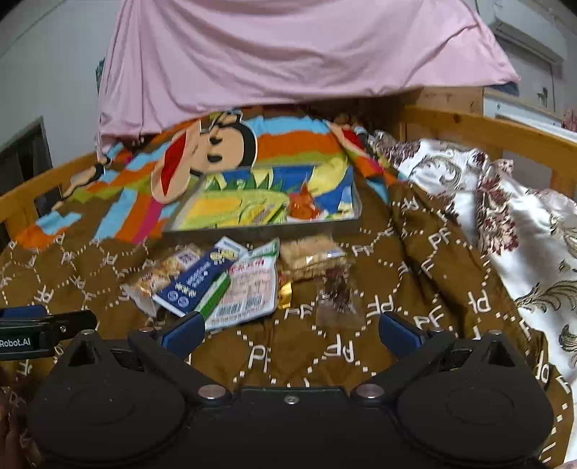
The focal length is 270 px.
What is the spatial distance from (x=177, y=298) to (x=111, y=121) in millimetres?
875

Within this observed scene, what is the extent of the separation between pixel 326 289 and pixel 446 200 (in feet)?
0.813

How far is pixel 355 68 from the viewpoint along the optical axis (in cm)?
66.4

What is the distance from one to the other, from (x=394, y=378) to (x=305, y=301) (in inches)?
9.36

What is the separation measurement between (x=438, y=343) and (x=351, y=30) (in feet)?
2.878

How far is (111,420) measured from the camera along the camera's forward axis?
0.038 m

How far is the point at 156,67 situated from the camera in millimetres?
797

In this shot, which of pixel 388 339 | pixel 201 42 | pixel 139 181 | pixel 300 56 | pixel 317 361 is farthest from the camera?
pixel 201 42

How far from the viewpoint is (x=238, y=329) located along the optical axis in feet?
0.892

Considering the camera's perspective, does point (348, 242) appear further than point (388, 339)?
Yes

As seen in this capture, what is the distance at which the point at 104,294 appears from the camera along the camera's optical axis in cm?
30.6

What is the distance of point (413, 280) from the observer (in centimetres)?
28.6

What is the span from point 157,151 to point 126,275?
523 mm

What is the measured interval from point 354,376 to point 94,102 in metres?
1.541

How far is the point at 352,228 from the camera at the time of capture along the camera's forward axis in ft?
1.352

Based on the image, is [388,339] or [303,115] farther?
[303,115]

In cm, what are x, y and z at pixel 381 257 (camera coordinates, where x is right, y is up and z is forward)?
(12.1, -1.2, 35.0)

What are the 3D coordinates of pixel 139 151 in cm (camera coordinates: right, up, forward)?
(-58.3, 37.0, 85.9)

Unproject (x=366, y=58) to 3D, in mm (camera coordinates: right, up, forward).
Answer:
(224, 570, 640)

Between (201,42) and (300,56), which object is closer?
(300,56)

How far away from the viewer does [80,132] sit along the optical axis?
99.9 cm

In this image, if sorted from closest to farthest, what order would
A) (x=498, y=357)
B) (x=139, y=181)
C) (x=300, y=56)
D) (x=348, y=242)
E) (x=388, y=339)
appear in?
(x=498, y=357)
(x=388, y=339)
(x=348, y=242)
(x=139, y=181)
(x=300, y=56)

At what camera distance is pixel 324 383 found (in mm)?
200
